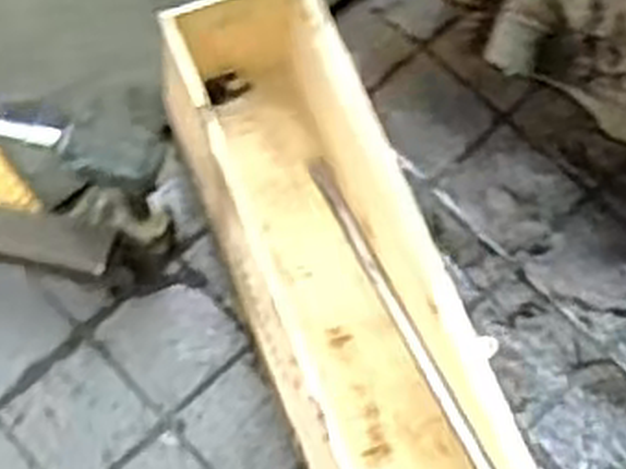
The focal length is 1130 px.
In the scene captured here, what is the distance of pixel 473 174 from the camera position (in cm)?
155.5

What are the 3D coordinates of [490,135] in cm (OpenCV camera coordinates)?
(23.9, -13.4, 157.5)

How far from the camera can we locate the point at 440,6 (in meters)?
1.59

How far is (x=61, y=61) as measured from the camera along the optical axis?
5.141ft

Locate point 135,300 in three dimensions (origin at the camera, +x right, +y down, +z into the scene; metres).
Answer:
(-0.230, 0.085, 1.450)

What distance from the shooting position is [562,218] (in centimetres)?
152.9

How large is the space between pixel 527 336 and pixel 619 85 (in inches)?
13.00

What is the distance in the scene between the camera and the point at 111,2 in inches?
63.79

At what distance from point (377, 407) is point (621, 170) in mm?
487

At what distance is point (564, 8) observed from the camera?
55.01 inches

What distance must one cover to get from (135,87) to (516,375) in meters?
0.64

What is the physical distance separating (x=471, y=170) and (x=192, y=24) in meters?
0.42

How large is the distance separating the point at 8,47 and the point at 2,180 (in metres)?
0.20

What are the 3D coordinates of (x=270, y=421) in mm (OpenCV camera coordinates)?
(-53, 234, 1408)

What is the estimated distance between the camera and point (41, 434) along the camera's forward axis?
137.9 centimetres

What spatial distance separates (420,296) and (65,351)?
46.0cm

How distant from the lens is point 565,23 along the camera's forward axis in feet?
4.61

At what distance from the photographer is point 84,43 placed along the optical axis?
1586mm
